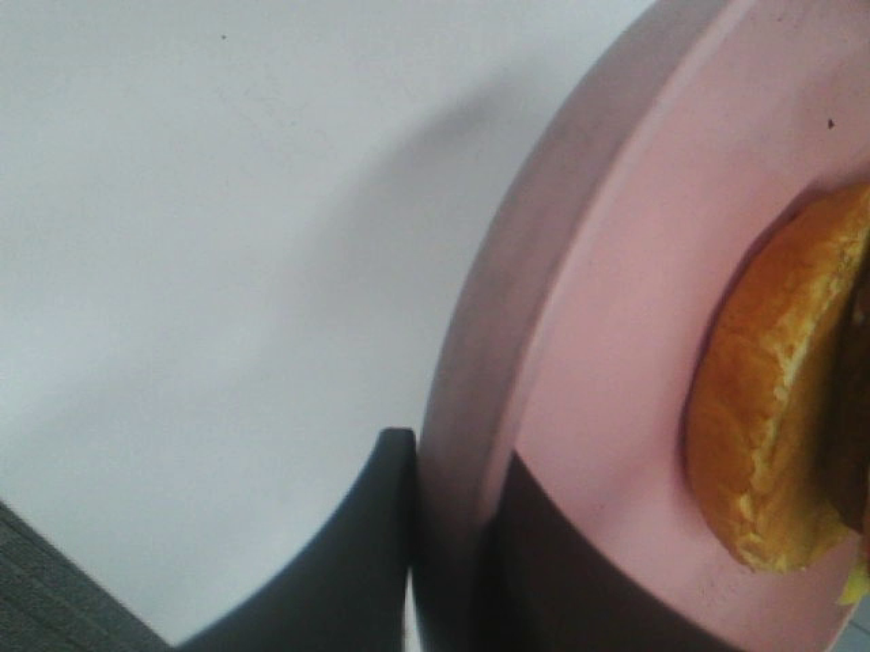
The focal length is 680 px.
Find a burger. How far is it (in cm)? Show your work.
Location: (775, 409)
Endpoints: (776, 230), (776, 572)
Size in the image = 572 - 230 = 342 px
Actual size: about 7.7 cm
Distance = focal length * actual size / size in the image = 680 * 7.7 / 342 = 15.3 cm
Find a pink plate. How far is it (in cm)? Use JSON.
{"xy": [612, 313], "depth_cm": 13.3}
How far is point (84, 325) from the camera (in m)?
0.199
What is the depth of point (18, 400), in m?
0.193
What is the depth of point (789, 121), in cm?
14.2
